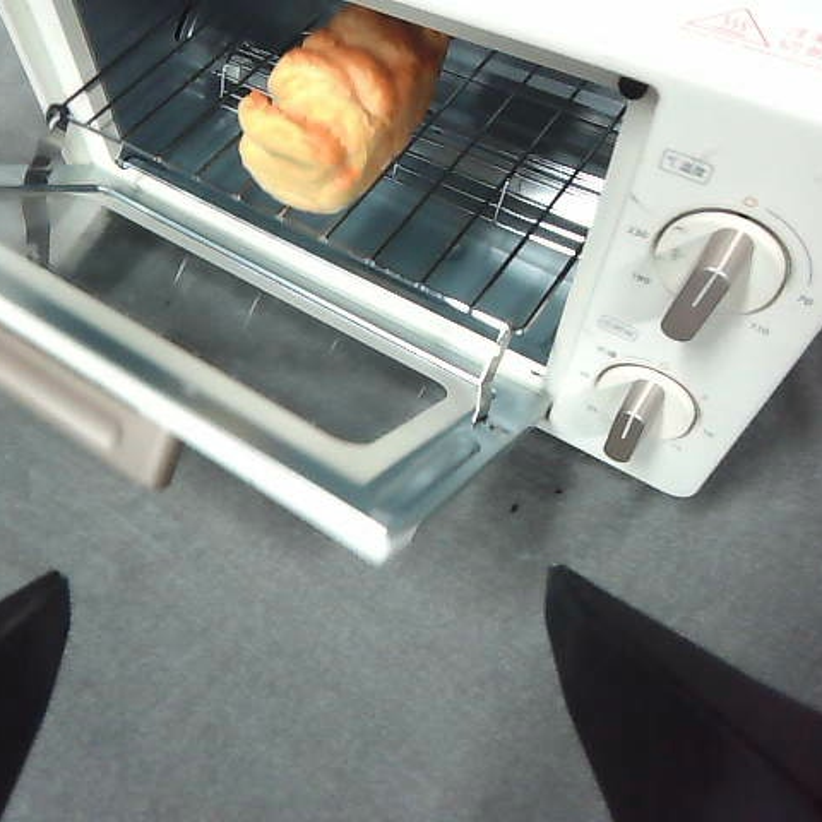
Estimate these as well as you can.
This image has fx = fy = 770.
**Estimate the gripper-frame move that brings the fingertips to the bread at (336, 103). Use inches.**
Right 0.5 in, then up 2.9 in, then forward 9.1 in

